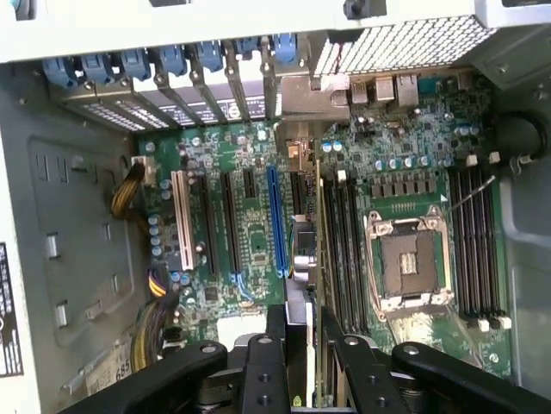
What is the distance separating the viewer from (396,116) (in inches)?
11.98

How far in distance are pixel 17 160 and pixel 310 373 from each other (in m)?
0.168

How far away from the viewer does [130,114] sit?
0.237 m

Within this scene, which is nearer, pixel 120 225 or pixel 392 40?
pixel 392 40

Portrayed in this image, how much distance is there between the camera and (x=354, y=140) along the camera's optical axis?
30.4 cm

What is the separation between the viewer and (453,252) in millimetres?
311

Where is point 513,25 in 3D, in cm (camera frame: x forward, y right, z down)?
(16.9, 12.0, -9.3)

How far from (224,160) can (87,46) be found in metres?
0.163

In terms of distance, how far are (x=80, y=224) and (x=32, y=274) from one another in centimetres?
5.2

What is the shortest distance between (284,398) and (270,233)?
0.234 meters

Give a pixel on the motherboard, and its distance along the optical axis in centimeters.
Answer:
(250, 234), 30.7 centimeters

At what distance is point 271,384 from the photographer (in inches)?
3.18

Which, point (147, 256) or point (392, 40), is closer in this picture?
point (392, 40)

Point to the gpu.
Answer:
(319, 285)

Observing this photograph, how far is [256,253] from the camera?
308 mm

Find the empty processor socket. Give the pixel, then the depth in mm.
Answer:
(408, 263), 309 mm

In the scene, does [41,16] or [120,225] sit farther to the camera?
[120,225]

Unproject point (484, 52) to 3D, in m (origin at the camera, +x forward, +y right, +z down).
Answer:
(0.236, 0.148, -0.112)

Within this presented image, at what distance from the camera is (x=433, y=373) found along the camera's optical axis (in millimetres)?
90

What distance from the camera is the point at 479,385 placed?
0.082m
